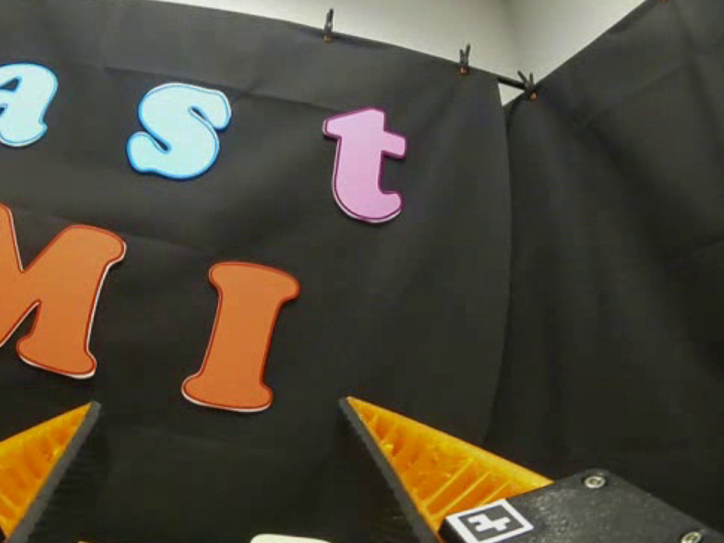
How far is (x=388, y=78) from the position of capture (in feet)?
3.159

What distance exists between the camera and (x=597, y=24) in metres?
1.612

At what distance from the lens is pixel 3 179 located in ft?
2.166

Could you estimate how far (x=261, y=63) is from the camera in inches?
34.08

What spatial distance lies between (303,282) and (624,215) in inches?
24.22

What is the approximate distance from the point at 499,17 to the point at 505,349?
2005 mm

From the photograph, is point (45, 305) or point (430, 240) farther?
point (430, 240)

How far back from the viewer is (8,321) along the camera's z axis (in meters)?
0.625

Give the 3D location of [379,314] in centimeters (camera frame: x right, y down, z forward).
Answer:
(3.3, 8.0, 83.9)

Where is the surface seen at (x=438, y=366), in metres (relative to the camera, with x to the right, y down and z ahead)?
(0.144, 0.189, 0.865)

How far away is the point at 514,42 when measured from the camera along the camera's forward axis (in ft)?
6.945

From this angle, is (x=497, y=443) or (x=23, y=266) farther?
(x=497, y=443)

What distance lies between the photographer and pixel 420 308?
870mm

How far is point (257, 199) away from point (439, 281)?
0.367 meters

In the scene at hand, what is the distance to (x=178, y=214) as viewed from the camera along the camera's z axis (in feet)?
2.461

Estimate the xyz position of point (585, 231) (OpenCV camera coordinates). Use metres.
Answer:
(0.451, -0.075, 0.900)

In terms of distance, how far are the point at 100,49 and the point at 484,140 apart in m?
0.812

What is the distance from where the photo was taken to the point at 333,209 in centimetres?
85.2

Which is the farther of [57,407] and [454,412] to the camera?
[454,412]

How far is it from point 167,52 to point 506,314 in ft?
2.922

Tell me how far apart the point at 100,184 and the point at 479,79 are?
2.846 ft
